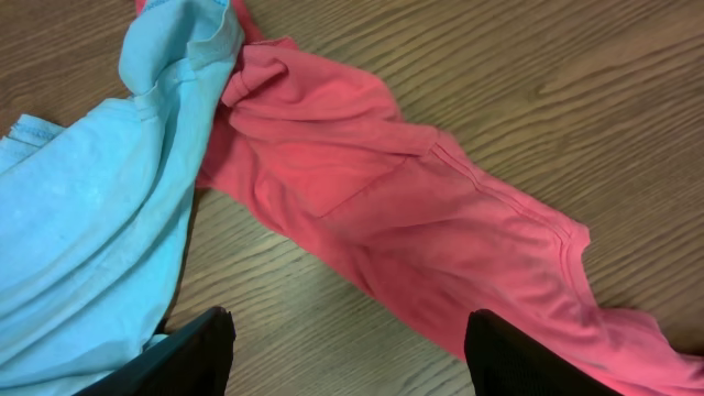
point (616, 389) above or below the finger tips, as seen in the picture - below
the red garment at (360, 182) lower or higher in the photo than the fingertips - higher
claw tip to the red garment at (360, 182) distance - 21.0 cm
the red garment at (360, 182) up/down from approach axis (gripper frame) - 4.2 cm down
